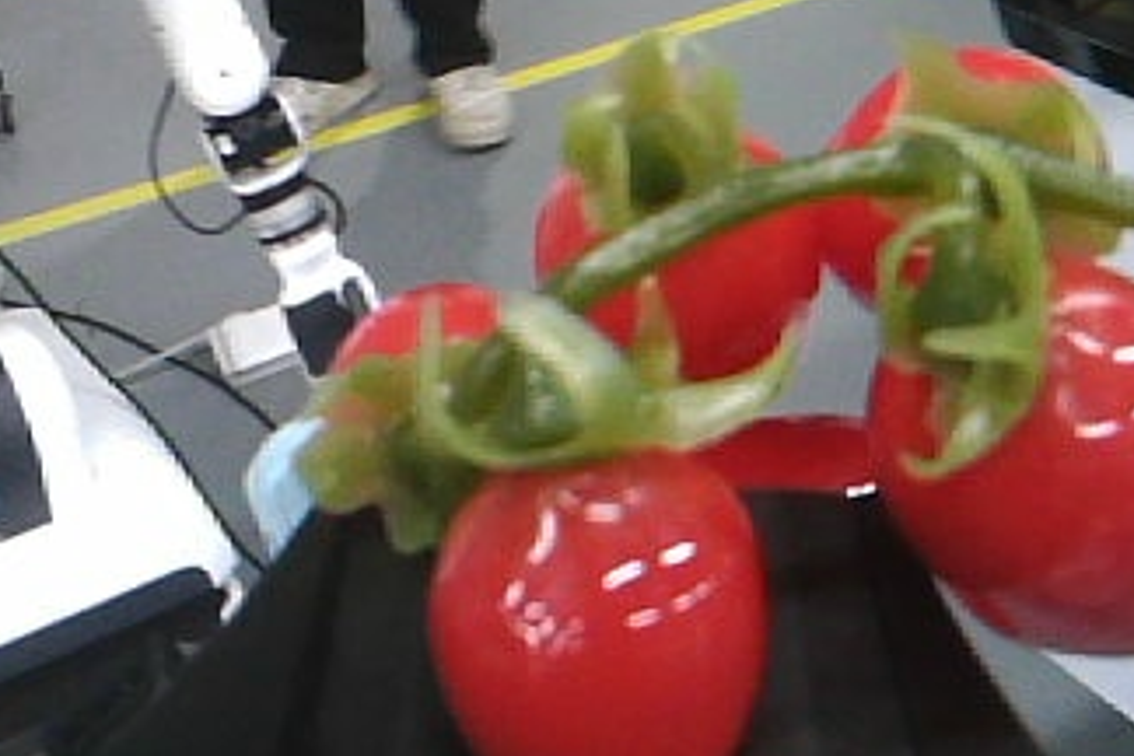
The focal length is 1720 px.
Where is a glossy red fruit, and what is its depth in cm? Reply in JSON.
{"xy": [596, 593], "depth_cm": 8.7}
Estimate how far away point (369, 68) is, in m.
2.92
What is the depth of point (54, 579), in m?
1.36
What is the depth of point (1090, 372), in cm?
9.8
